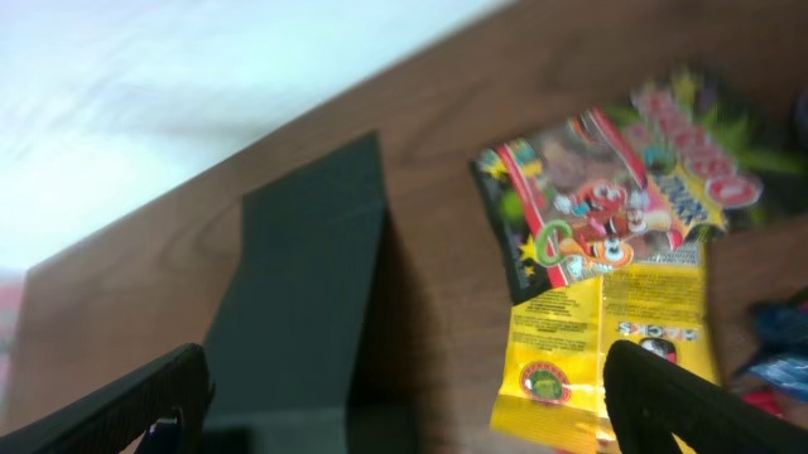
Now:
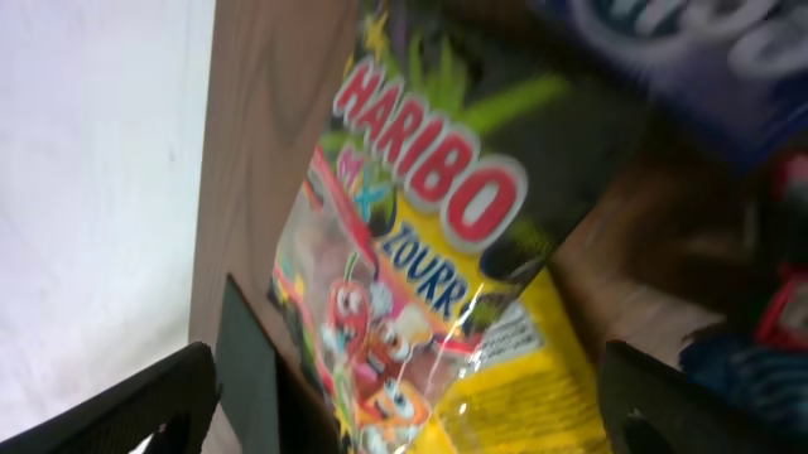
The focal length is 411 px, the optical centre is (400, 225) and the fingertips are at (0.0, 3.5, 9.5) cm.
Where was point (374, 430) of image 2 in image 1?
[580, 258]
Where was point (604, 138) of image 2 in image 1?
out of view
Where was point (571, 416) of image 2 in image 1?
[696, 300]
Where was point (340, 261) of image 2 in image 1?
[605, 172]
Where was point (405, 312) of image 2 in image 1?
[657, 212]
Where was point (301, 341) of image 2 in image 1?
[500, 198]
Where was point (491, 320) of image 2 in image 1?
[701, 238]
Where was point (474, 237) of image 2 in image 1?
[723, 201]
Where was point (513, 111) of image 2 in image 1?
[773, 167]
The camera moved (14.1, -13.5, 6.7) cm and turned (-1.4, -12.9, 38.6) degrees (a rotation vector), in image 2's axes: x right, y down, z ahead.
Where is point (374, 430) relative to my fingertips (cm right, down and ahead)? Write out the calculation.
Match in image 1: (580, 258)
Lens distortion: small
Without the rotation = (580, 258) rotated by (1.4, 12.9, -38.6) degrees = (672, 84)
Parallax in y = 84 - 430 = -346 px
Pixels from centre = 84 - 225 = -141 px
Depth = (focal length × move down - pixels from centre × move ahead) / parallax = (411 × (-13.5) - (-141) × 6.7) / (-346) = (-5548.5 - (-944.7)) / (-346) = -4603.8 / (-346) = 13.3 cm
Right of the camera = (x - centre x) × depth / focal length = (374 - 400) × 13.3 / 411 = -0.8 cm
Down from the camera = (y - centre y) × depth / focal length = (430 - 225) × 13.3 / 411 = 6.6 cm
From the fingertips = (right, down, depth) - fingertips = (-0.8, 6.6, 13.3) - (0.0, 3.5, 9.5) = (-0.8, 3.1, 3.8) cm
Between the fingers? no
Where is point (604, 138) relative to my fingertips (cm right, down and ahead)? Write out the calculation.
Match in image 1: out of view, so can't triangulate
Estimated depth ≈ 8.2 cm
Right of the camera = (x - centre x) × depth / focal length = (604 - 400) × 8.2 / 411 = 4.1 cm
Down from the camera = (y - centre y) × depth / focal length = (138 - 225) × 8.2 / 411 = -1.7 cm
From the fingertips = (right, down, depth) - fingertips = (4.1, -1.7, 8.2) - (0.0, 3.5, 9.5) = (4.1, -5.2, -1.3) cm
Between the fingers? no
